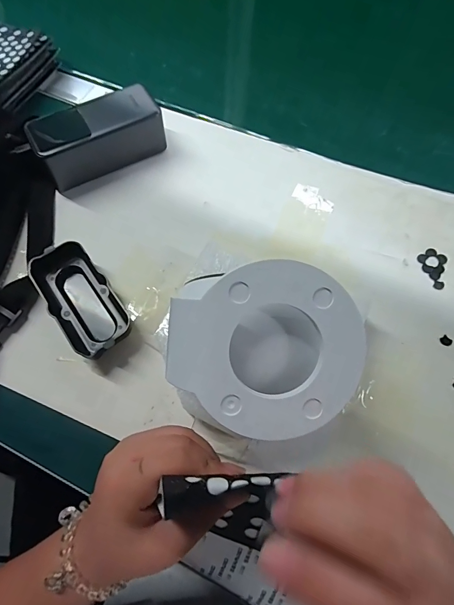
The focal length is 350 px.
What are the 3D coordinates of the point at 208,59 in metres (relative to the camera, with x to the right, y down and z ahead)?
(-0.043, -0.555, 0.817)

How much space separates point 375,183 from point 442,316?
0.155 metres

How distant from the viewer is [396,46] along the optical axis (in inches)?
34.23

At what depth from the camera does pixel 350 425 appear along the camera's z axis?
0.925 ft

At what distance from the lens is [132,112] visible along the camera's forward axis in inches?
14.00

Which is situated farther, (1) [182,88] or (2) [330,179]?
(1) [182,88]

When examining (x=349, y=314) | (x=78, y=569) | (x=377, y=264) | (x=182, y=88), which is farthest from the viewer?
(x=182, y=88)

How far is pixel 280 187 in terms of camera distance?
380mm

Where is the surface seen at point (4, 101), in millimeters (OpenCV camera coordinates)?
(-254, -229, 400)

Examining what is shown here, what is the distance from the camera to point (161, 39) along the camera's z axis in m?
0.800

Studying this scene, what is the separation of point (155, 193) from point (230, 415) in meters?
0.275

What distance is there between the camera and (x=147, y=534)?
0.184 m

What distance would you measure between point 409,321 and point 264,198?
186mm

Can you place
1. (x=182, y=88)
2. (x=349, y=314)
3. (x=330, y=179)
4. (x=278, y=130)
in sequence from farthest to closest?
(x=278, y=130), (x=182, y=88), (x=330, y=179), (x=349, y=314)

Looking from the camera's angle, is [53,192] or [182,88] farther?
[182,88]

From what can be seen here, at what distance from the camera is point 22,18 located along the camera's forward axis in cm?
68.4

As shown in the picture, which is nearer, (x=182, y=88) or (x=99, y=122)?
(x=99, y=122)

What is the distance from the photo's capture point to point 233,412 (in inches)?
7.11

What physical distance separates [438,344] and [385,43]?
0.887 metres

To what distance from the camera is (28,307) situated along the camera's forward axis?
0.319 meters

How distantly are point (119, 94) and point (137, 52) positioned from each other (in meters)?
0.594

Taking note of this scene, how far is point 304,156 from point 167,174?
0.503ft

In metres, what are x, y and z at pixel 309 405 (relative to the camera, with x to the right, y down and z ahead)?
(0.043, 0.054, 0.184)
